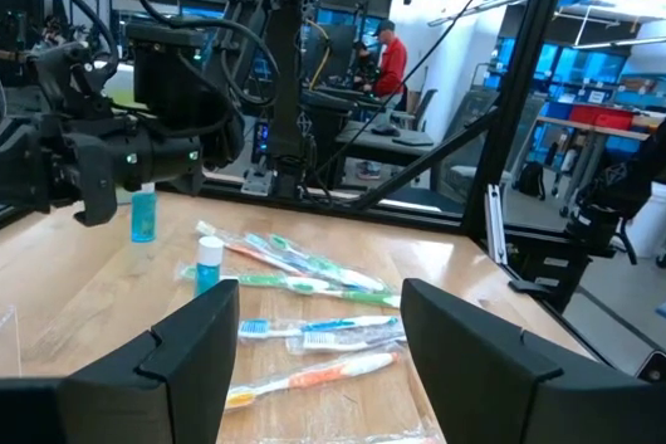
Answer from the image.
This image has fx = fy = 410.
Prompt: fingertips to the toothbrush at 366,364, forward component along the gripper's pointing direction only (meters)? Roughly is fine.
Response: Approx. 0.21 m.

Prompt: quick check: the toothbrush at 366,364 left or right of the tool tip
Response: Looks like right.

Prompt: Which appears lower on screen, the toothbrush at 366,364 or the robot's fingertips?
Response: The toothbrush at 366,364 is lower in the picture.

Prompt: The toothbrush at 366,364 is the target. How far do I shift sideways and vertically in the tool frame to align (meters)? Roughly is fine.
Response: Move the gripper 0.07 m to the right and 0.19 m down.

